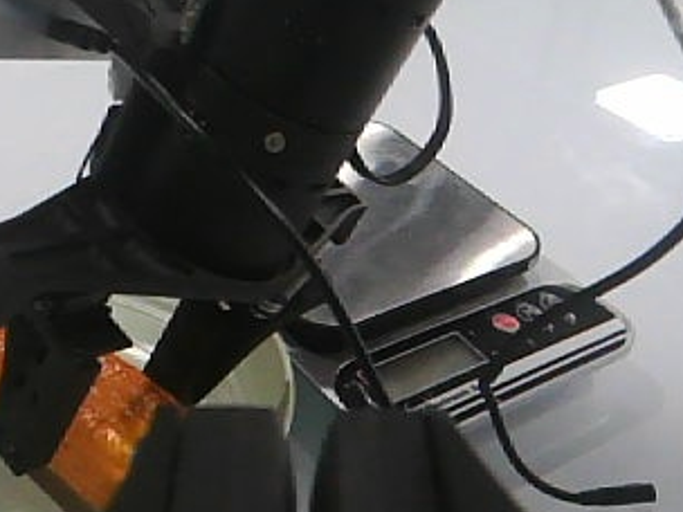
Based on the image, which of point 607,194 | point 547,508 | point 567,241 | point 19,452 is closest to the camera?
point 19,452

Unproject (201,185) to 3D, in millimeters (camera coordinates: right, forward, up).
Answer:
(-39, 304, 20)

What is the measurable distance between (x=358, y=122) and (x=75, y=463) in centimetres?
15.4

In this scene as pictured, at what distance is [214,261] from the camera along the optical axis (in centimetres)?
31.8

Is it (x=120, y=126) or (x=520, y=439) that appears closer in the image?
(x=120, y=126)

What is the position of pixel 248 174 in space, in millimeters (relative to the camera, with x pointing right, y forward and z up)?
(-26, 302, 23)

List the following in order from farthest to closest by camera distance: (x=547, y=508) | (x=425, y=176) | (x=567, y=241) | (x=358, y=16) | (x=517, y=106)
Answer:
(x=517, y=106) > (x=567, y=241) > (x=425, y=176) > (x=547, y=508) > (x=358, y=16)

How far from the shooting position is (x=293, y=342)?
17.94 inches

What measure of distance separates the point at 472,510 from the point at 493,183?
54.7cm

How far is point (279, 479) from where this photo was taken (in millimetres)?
95

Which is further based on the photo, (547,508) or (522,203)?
(522,203)

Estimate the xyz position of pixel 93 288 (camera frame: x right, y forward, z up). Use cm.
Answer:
(-6.7, 29.7, -0.9)

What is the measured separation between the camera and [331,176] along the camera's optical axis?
0.32 metres

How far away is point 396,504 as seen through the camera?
0.09 meters

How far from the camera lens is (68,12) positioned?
0.33m

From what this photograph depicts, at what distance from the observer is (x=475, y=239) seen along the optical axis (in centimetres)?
50.9

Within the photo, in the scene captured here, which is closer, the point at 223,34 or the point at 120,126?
the point at 223,34

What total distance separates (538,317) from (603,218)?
142mm

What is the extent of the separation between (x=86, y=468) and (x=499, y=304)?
20.7 centimetres

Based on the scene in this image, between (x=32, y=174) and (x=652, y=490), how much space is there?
35.1 cm

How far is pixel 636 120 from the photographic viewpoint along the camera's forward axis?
711mm

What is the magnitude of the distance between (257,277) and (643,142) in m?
0.42

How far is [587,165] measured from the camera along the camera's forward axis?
0.66 meters
